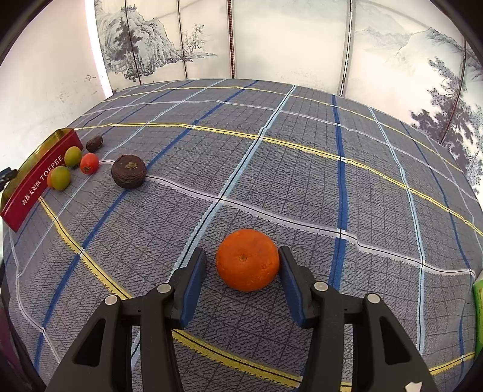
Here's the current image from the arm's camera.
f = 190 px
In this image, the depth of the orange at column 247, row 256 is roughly 0.098 m.
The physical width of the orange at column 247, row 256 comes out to 0.036 m.
